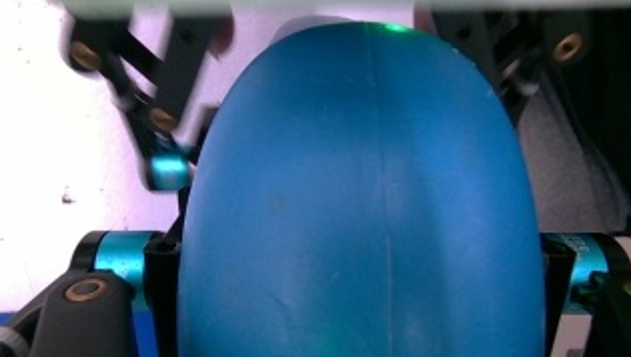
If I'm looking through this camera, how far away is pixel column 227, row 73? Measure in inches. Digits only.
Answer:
11
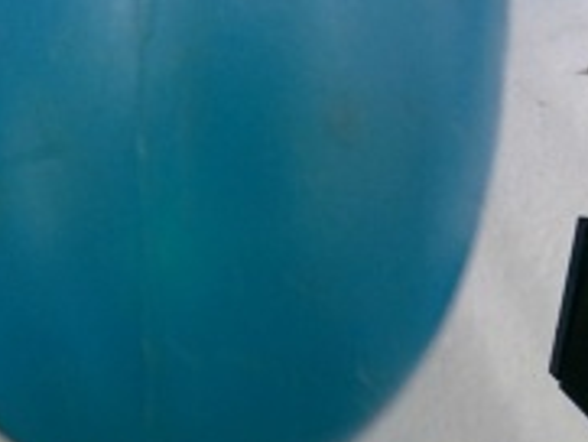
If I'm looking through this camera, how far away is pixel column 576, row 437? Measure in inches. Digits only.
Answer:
8
